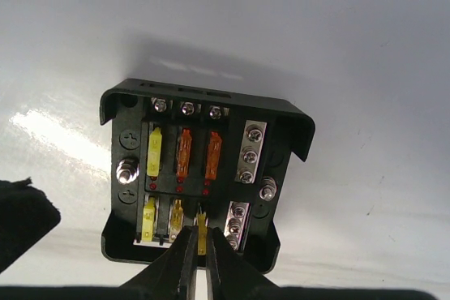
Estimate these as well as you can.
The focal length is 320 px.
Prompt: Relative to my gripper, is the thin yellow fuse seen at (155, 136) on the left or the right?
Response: left

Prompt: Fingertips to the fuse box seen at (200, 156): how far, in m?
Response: 0.036 m

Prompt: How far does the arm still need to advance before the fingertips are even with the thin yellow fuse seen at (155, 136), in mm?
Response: 22 mm

